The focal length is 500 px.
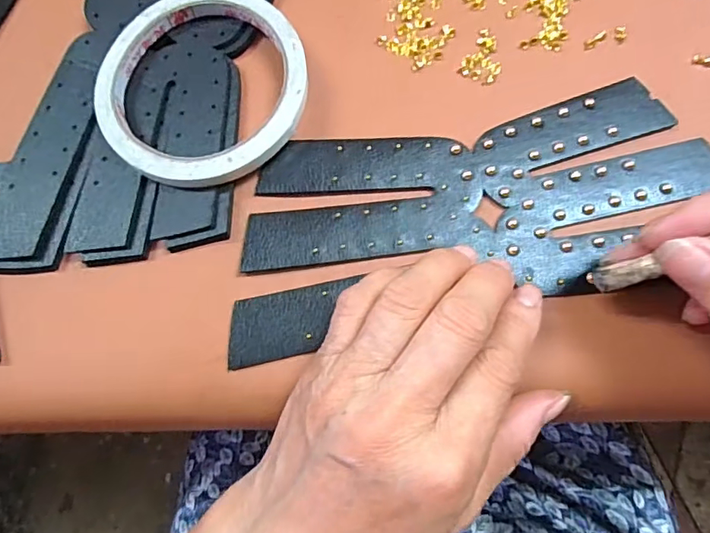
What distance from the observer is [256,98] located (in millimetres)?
232

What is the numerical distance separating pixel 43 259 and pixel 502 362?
0.189 m

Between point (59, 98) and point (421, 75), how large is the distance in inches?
6.60

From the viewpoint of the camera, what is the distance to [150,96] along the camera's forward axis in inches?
8.94

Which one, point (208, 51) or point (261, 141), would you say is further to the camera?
point (208, 51)

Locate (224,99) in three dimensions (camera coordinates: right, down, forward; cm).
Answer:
(-5.9, -7.6, 22.5)

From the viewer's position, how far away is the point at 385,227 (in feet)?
0.701

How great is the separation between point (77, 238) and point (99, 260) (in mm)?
13

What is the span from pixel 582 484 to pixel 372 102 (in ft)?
1.013

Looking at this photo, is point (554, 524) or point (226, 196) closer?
point (226, 196)

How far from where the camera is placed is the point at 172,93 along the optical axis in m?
0.227

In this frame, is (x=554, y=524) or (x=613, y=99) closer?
(x=613, y=99)

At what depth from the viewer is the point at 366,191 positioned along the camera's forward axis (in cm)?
21.9

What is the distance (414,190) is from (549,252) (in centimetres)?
6.2

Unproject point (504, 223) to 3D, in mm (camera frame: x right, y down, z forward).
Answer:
(63, -18, 216)

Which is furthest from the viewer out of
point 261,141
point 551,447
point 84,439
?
point 84,439

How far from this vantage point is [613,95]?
0.761 feet

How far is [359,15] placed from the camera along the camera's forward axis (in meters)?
0.244

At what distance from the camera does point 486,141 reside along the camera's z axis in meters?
0.225

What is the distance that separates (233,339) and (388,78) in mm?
138

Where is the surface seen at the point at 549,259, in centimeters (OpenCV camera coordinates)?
(8.0, -0.3, 21.1)

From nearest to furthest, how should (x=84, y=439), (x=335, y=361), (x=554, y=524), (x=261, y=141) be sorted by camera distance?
(x=335, y=361) < (x=261, y=141) < (x=554, y=524) < (x=84, y=439)

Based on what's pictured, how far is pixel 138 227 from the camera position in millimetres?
211
